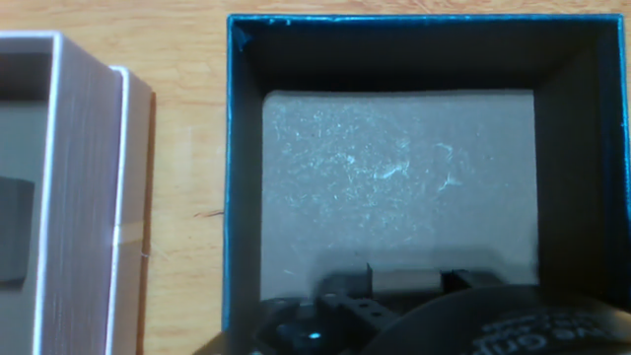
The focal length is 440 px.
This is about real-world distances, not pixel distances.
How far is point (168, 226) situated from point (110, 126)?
0.205 feet

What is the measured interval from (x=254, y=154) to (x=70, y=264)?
0.088 m

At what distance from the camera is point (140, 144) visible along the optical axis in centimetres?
22.2

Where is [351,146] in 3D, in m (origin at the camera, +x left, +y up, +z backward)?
(-0.016, 0.017, -0.233)

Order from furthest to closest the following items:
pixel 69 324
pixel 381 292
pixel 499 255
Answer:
pixel 499 255 > pixel 381 292 > pixel 69 324

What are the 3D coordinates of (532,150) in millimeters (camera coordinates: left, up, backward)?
(-109, 15, -231)

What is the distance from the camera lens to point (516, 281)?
226 mm

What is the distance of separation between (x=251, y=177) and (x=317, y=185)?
0.135 feet

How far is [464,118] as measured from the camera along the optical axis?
23.3 centimetres

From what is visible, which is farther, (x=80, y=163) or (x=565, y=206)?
(x=565, y=206)

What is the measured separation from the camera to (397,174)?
231mm

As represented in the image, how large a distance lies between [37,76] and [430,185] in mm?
192

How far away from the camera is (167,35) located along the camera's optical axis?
0.243 m

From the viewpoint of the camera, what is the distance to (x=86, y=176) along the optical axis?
17.8cm

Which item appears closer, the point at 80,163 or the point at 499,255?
the point at 80,163

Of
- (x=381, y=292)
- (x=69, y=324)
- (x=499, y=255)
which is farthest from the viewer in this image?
(x=499, y=255)

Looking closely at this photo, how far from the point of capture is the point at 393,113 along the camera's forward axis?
234mm

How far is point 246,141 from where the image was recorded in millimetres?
193

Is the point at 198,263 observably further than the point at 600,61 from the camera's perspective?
Yes

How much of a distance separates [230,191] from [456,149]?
12.6cm

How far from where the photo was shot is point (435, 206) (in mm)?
229

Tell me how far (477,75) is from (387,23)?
7.5 centimetres

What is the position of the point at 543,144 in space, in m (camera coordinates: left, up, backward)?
(-0.111, 0.017, -0.223)
